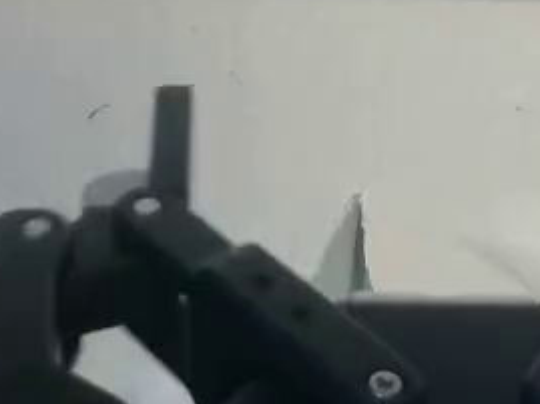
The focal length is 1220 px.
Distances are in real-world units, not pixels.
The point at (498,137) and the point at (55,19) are 9.4in apart.
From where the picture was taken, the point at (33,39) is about 24.3in away.
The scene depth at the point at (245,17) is 23.8in.
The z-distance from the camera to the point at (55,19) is 24.0in.
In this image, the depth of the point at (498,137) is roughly 25.8in.
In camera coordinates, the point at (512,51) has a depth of 24.4in.
